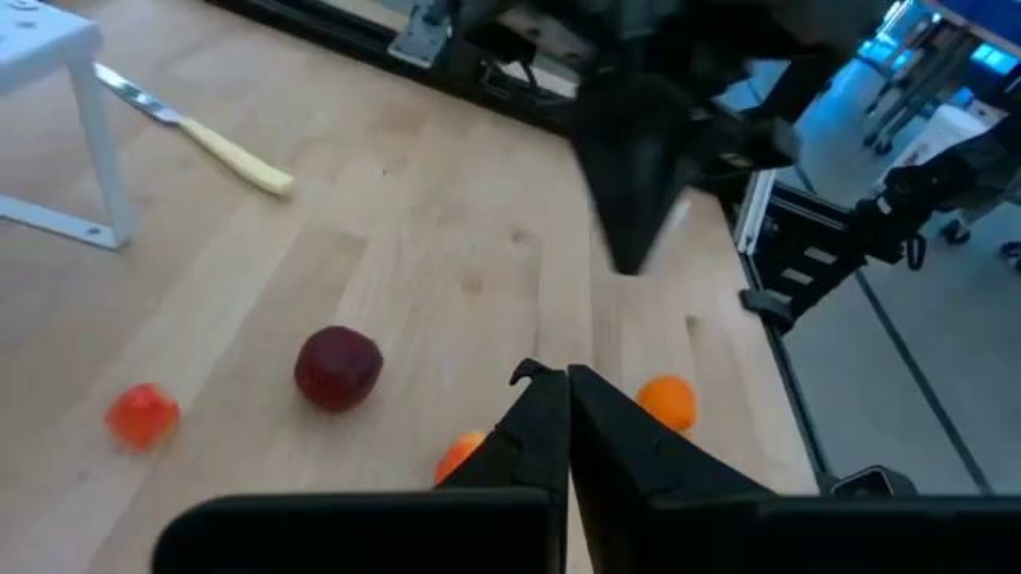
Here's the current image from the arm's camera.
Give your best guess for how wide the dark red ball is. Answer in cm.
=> 4.2cm
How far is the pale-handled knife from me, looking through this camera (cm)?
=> 38.5cm
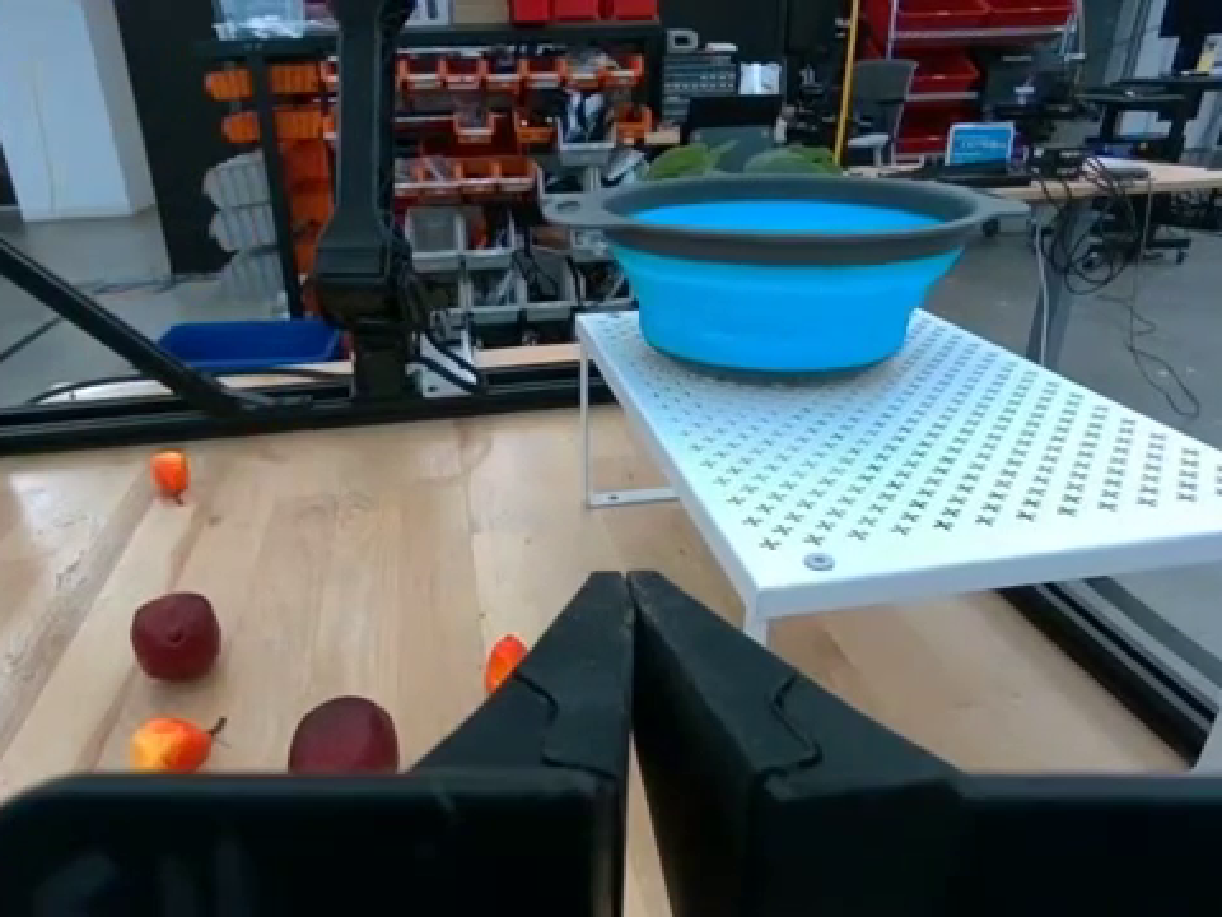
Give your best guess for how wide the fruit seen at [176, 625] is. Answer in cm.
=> 4.4cm
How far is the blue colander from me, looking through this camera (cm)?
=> 36.1cm
